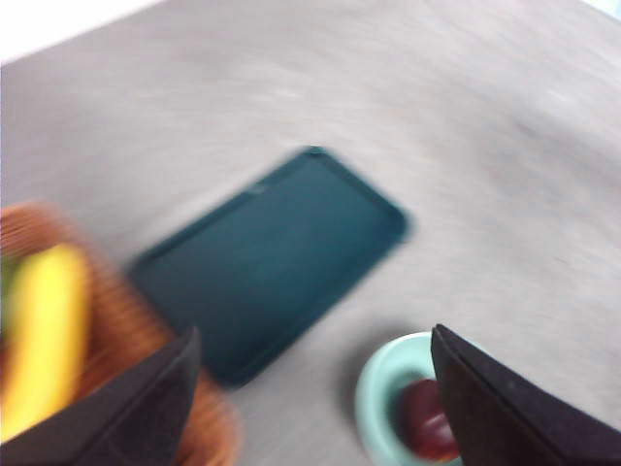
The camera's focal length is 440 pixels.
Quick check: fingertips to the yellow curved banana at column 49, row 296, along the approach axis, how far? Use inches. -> About 7.7 inches.
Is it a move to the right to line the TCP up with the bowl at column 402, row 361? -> Yep.
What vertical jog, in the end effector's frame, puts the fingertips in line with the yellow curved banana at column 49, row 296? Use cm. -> 9.3 centimeters down.
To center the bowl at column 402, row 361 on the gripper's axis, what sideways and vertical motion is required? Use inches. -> 2.8 inches to the right; 6.5 inches down.
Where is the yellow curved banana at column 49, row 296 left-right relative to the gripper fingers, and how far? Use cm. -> 20.7 centimeters to the left.
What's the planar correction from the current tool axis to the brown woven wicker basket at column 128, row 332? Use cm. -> 15.0 centimeters to the left; 12.3 centimeters down.
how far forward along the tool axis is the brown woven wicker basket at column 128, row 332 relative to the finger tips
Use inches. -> About 7.6 inches.
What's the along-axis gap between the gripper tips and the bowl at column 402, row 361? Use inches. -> About 8.3 inches.
